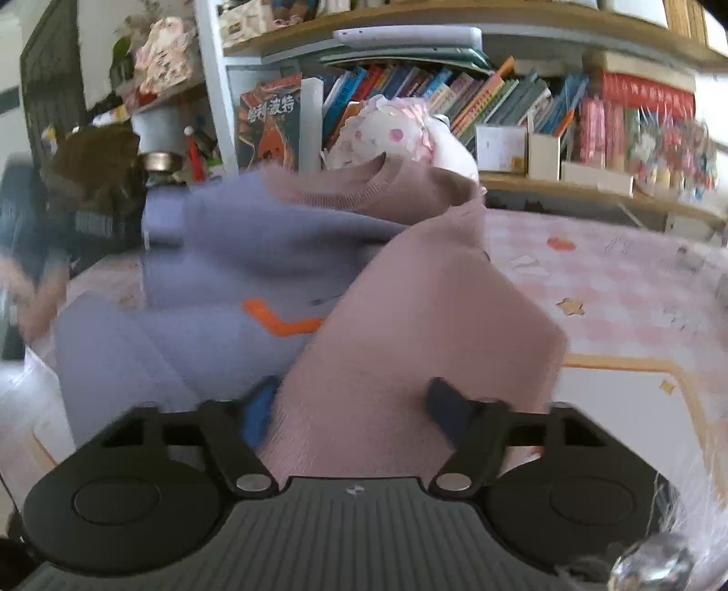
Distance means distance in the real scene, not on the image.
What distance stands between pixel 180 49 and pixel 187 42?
21 millimetres

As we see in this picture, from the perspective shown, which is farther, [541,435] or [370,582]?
[541,435]

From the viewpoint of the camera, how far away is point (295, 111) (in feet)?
1.54

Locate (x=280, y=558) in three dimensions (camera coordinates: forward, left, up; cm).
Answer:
(3.8, 1.0, -3.7)

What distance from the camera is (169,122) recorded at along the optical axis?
32.58 inches

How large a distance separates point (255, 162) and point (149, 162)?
0.38 metres

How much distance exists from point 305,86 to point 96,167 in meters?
0.53

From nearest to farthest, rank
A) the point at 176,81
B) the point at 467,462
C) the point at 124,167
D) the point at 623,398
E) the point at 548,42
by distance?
the point at 467,462 → the point at 623,398 → the point at 548,42 → the point at 176,81 → the point at 124,167

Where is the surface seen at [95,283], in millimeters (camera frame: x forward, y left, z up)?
(436, 416, 31)

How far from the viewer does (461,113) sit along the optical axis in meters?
0.48

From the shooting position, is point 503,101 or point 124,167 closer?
point 503,101

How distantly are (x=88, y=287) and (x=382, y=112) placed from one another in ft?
1.72

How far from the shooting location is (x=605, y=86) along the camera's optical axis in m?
0.34

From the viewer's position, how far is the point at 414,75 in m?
0.47

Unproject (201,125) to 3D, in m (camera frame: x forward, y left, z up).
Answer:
(0.915, 0.488, 0.575)

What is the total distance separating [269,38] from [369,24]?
7.00 inches

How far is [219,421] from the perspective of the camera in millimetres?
76

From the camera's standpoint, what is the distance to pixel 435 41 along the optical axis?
0.37 metres

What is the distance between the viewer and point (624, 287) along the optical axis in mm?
254

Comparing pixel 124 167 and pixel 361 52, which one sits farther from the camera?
pixel 124 167

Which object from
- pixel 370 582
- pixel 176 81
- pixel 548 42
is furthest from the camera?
pixel 176 81

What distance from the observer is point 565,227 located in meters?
0.39

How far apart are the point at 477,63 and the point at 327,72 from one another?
11.01 inches
